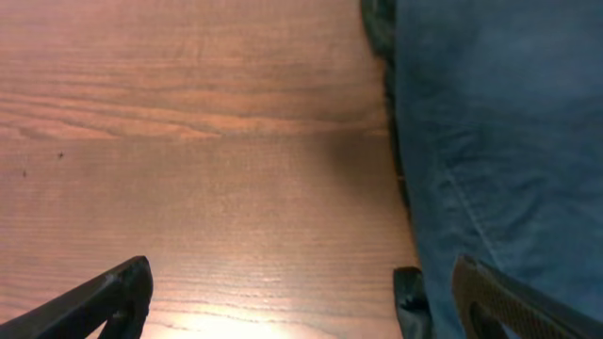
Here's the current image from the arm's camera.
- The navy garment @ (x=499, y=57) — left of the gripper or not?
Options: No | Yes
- No
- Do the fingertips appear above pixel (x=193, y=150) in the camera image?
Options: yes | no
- no
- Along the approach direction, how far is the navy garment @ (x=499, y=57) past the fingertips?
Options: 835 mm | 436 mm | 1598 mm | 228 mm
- 228 mm
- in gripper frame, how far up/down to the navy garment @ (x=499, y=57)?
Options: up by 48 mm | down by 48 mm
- up by 48 mm
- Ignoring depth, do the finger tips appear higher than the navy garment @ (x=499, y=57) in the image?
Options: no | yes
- no
